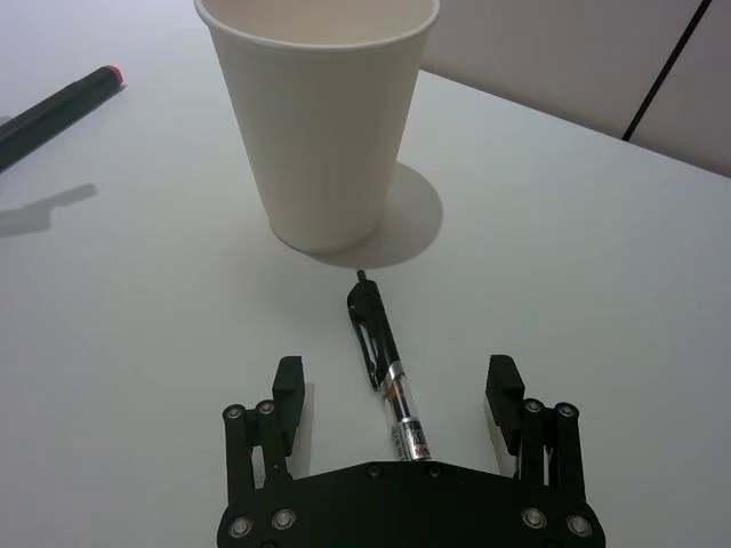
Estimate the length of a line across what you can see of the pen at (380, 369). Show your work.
Actual size ≈ 1.5 cm
Edge pixels: (367, 373), (400, 363)
Size in pixels = sqrt((400 - 367)^2 + (373 - 363)^2) = 34 px
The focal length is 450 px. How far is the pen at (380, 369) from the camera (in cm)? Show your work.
Depth = focal length * actual size / size in pixels = 450 * 1.5 / 34 = 19.9 cm
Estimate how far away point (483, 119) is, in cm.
32.2
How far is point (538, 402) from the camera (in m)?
0.150
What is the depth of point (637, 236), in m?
0.254
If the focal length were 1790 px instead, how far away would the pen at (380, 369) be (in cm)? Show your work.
Depth = focal length * actual size / size in pixels = 1790 * 1.5 / 34 = 79.0 cm
